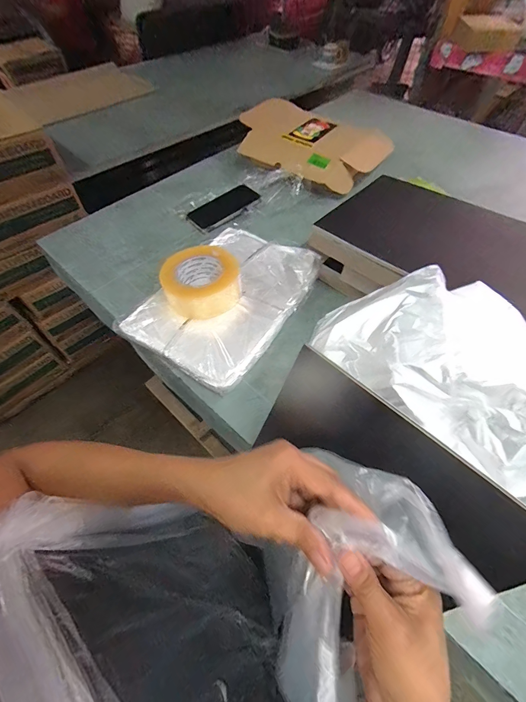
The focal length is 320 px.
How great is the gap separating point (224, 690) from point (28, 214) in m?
1.37

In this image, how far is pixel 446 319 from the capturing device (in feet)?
1.27

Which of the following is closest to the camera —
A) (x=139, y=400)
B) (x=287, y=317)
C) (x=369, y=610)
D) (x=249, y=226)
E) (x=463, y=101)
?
(x=369, y=610)

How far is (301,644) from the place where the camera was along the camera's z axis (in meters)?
0.22

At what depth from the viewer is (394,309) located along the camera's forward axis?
42.8 cm

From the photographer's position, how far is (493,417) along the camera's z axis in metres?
0.38

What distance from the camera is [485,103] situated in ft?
5.39

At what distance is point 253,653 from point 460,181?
1037 millimetres

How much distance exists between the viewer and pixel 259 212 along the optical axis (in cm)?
74.5

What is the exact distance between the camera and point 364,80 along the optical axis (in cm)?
207.1

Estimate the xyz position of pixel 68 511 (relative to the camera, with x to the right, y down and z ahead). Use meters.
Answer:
(-0.152, 0.126, 0.248)

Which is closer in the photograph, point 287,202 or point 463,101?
point 287,202

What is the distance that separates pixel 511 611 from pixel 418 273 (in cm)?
39.4

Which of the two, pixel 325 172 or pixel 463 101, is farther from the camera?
pixel 463 101

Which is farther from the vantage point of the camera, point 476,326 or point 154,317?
point 154,317

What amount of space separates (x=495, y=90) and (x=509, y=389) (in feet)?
6.68

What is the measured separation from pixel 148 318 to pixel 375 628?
1.638 feet

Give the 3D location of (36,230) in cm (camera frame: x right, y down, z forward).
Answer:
(-78.0, -41.7, 109.5)

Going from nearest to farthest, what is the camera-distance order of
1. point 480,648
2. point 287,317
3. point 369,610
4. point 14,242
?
point 369,610 → point 480,648 → point 287,317 → point 14,242

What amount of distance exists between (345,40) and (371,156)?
1.91m

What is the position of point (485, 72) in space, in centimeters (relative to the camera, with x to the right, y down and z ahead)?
(111.8, -139.8, 159.2)

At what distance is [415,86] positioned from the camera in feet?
6.35

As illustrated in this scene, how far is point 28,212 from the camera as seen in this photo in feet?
3.56
